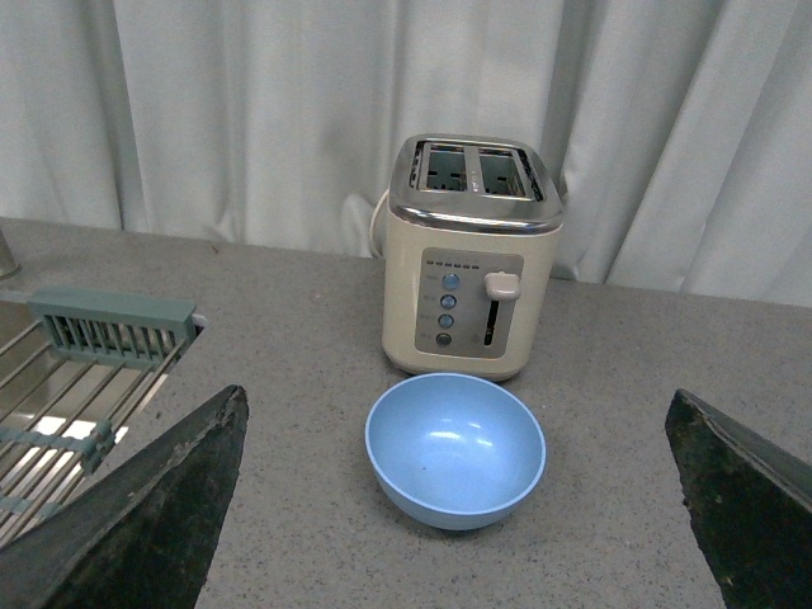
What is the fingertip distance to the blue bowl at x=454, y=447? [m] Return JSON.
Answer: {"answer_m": 0.343}
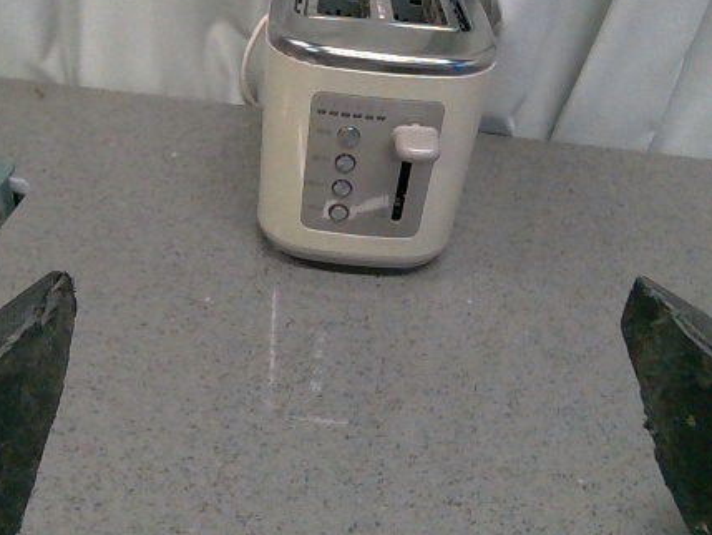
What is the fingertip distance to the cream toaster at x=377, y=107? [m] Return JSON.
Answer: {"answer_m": 0.319}
